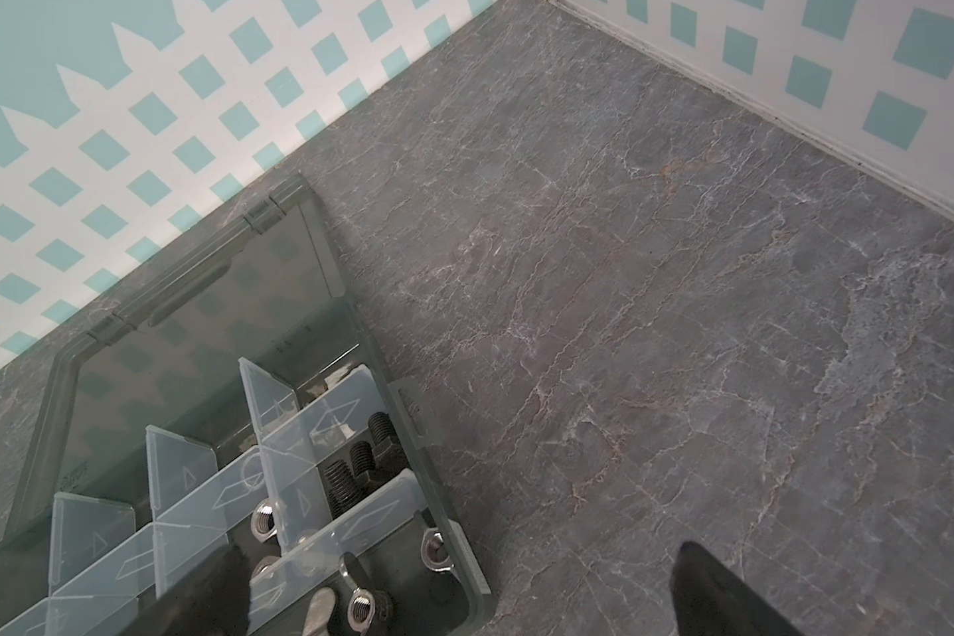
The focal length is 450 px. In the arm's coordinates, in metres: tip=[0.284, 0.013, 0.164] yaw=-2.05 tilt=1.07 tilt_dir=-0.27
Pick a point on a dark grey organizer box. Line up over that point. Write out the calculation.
Dark grey organizer box: at (256, 301)
Going straight down, the gripper lands at: (570, 601)
Offset right in the image ≈ -0.245 m
Offset up in the image ≈ 0.221 m
Image right, in the arm's axes = (cos(yaw), sin(yaw)) = (cos(-2.05), sin(-2.05)) = (-0.461, -0.887)
Image up, in the arm's axes = (-sin(yaw), cos(yaw)) = (0.887, -0.461)
Move = offset right × image right + offset up × image up = -0.245 × (-0.461, -0.887) + 0.221 × (0.887, -0.461) = (0.309, 0.115) m
New position = tip + move = (0.284, 0.013) + (0.309, 0.115) = (0.593, 0.128) m
Length of the move = √(0.309² + 0.115²) = 0.330 m
Lined up already (within 0.02 m)? 0.330 ≥ 0.02, so no
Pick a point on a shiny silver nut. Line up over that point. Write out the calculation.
Shiny silver nut: at (433, 536)
Going straight down, the gripper lands at: (570, 601)
Offset right in the image ≈ -0.060 m
Offset up in the image ≈ 0.027 m
Image right, in the arm's axes = (cos(yaw), sin(yaw)) = (cos(-2.05), sin(-2.05)) = (-0.461, -0.887)
Image up, in the arm's axes = (-sin(yaw), cos(yaw)) = (0.887, -0.461)
Move = offset right × image right + offset up × image up = -0.060 × (-0.461, -0.887) + 0.027 × (0.887, -0.461) = (0.052, 0.041) m
New position = tip + move = (0.284, 0.013) + (0.052, 0.041) = (0.336, 0.054) m
Length of the move = √(0.052² + 0.041²) = 0.066 m
Lined up already (within 0.02 m)? 0.066 ≥ 0.02, so no
